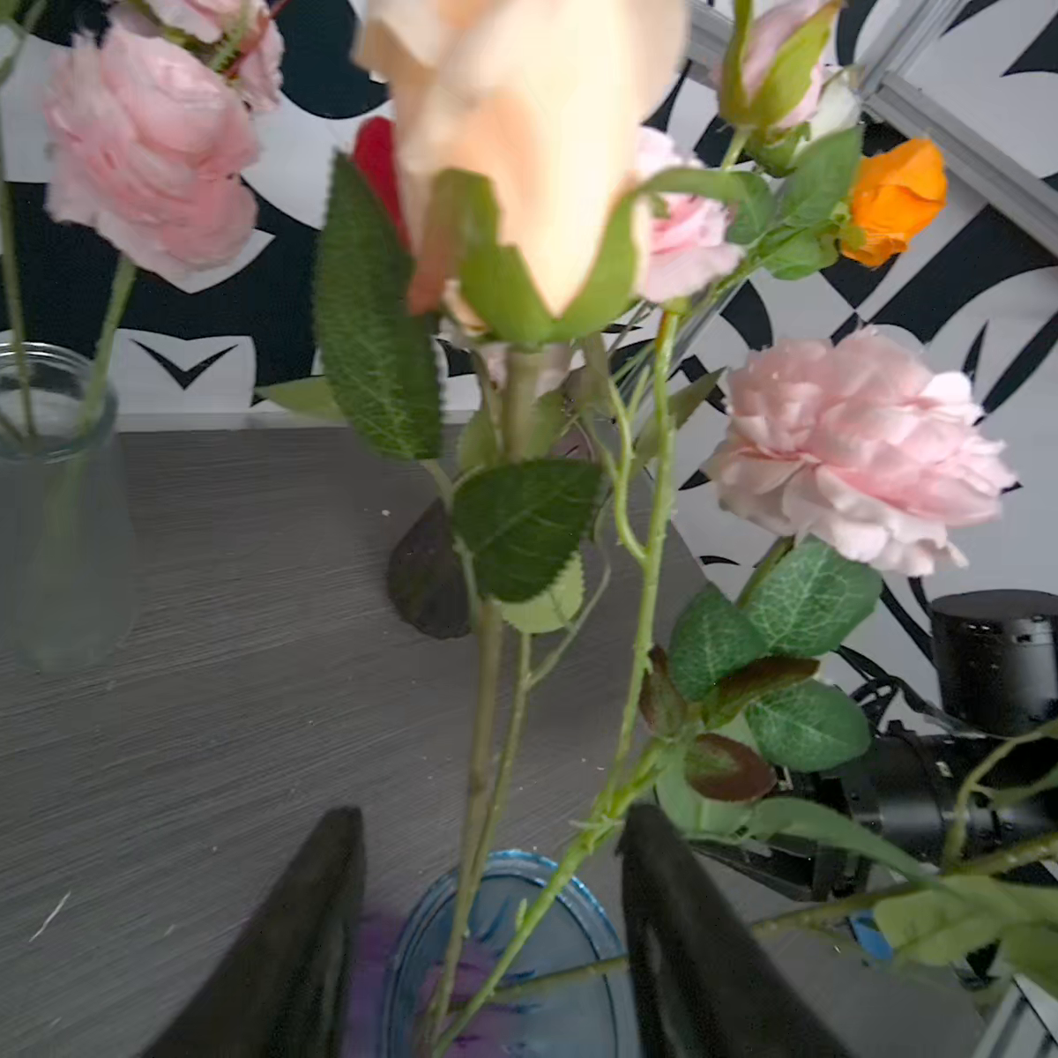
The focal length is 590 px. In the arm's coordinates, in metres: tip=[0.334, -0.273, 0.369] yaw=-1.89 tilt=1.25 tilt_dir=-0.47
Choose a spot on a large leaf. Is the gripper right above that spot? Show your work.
Large leaf: at (375, 343)
Going straight down, the gripper lands at: (220, 1032)
Error right in the picture: about -0.034 m, after correcting for the viewing angle (in raw pixels, the point is right of the landing spot)
Error up in the picture: about 0.078 m
Picture right, in the arm's axes = (cos(yaw), sin(yaw)) = (cos(-1.89), sin(-1.89)) = (-0.314, -0.949)
Picture up, in the arm's axes = (-sin(yaw), cos(yaw)) = (0.949, -0.314)
Move = error right * picture right + error up * picture up = -0.034 * (-0.314, -0.949) + 0.078 * (0.949, -0.314) = (0.085, 0.008) m
Target = tip + move = (0.334, -0.273) + (0.085, 0.008) = (0.419, -0.265) m
Distance to move = sqrt(0.085^2 + 0.008^2) = 0.085 m
Lined up (within 0.02 m)? 0.085 >= 0.02, so no
